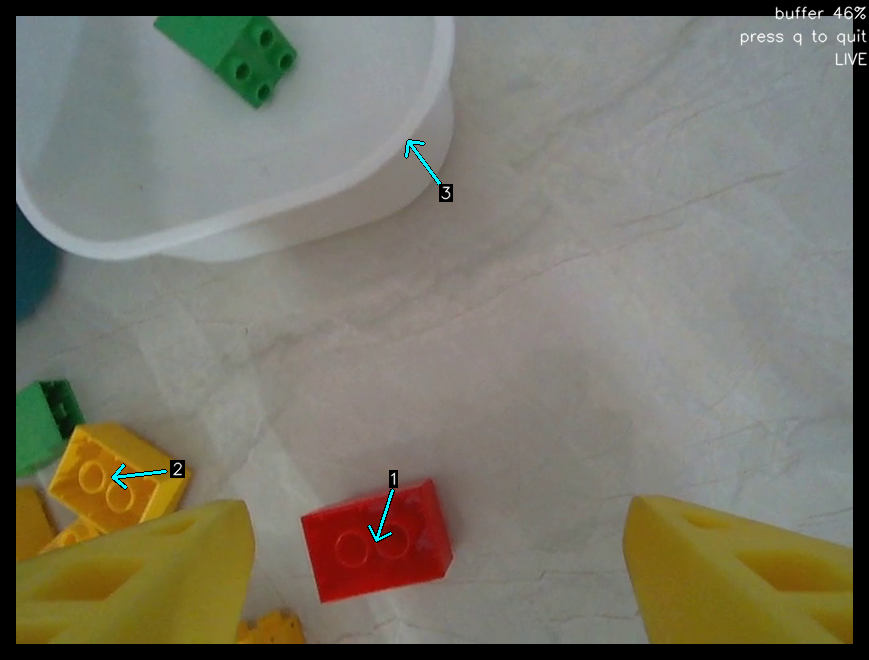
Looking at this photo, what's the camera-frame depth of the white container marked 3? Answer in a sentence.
The camera sees the white container marked 3 at a depth of 14.8 cm.
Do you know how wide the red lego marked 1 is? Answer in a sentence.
To fit around the red lego marked 1, the fingers should spread 3.2 cm.
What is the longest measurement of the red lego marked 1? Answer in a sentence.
At full length, the red lego marked 1 measures close to 5.1 cm.
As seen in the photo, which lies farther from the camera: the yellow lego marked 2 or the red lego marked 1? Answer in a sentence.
When the yellow lego marked 2 and the red lego marked 1 are compared by camera distance, the farther is the yellow lego.
